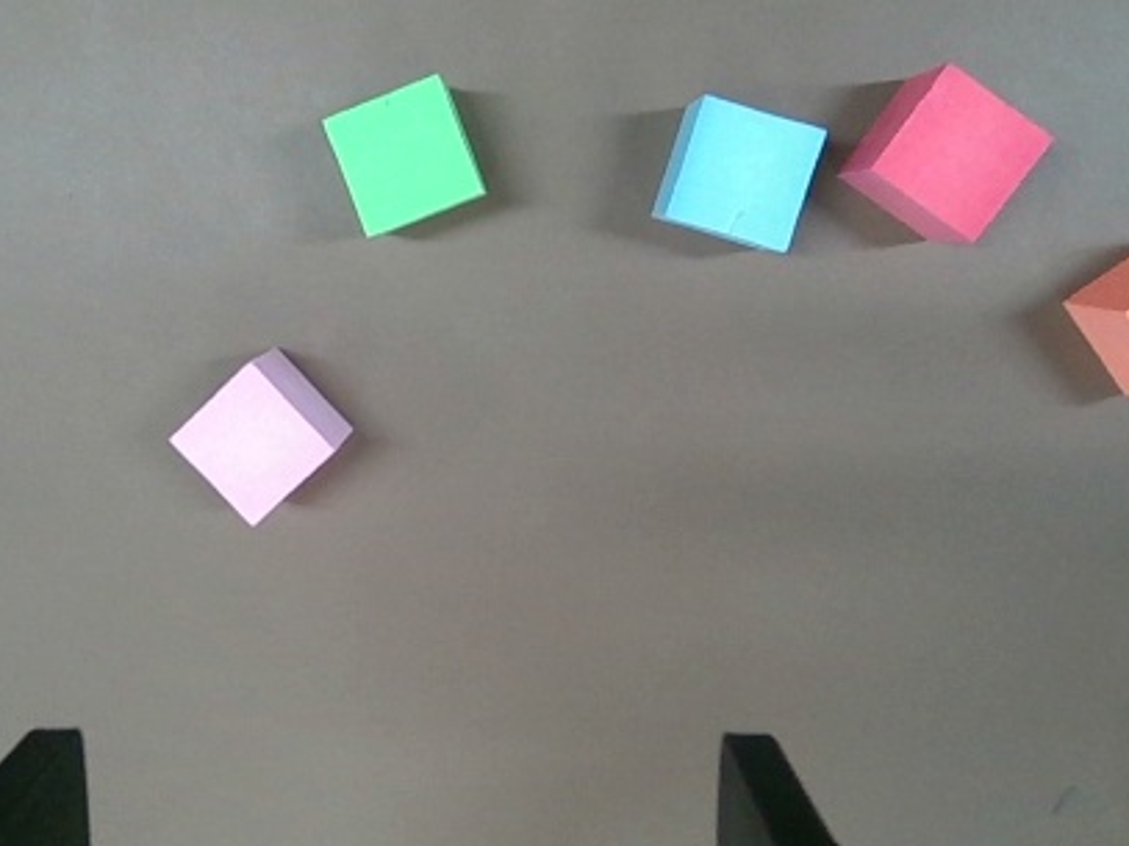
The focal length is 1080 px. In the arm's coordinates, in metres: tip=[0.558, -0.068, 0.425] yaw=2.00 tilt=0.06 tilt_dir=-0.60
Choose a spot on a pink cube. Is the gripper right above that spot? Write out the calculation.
Pink cube: at (267, 431)
Where the gripper would land: (492, 409)
Error right in the picture ≈ -0.110 m
Error up in the picture ≈ -0.001 m
Picture right, in the arm's axes = (cos(yaw), sin(yaw)) = (cos(2.00), sin(2.00)) = (-0.416, 0.909)
Picture up, in the arm's axes = (-sin(yaw), cos(yaw)) = (-0.909, -0.416)
Move = error right · picture right + error up · picture up = -0.110 · (-0.416, 0.909) + (-0.001) · (-0.909, -0.416) = (0.047, -0.100) m
Target = tip + move = (0.558, -0.068) + (0.047, -0.100) = (0.605, -0.168) m
Distance to move = √(0.047² + (-0.100)²) = 0.110 m
Lined up (within 0.02 m)? 0.110 ≥ 0.02, so no
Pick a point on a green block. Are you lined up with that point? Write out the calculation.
Green block: at (400, 148)
Where the gripper would land: (492, 409)
Error right in the picture ≈ -0.040 m
Error up in the picture ≈ 0.135 m
Picture right, in the arm's axes = (cos(yaw), sin(yaw)) = (cos(2.00), sin(2.00)) = (-0.416, 0.909)
Picture up, in the arm's axes = (-sin(yaw), cos(yaw)) = (-0.909, -0.416)
Move = error right · picture right + error up · picture up = -0.040 · (-0.416, 0.909) + 0.135 · (-0.909, -0.416) = (-0.106, -0.093) m
Target = tip + move = (0.558, -0.068) + (-0.106, -0.093) = (0.452, -0.161) m
Distance to move = √((-0.106)² + (-0.093)²) = 0.141 m
Lined up (within 0.02 m)? 0.141 ≥ 0.02, so no
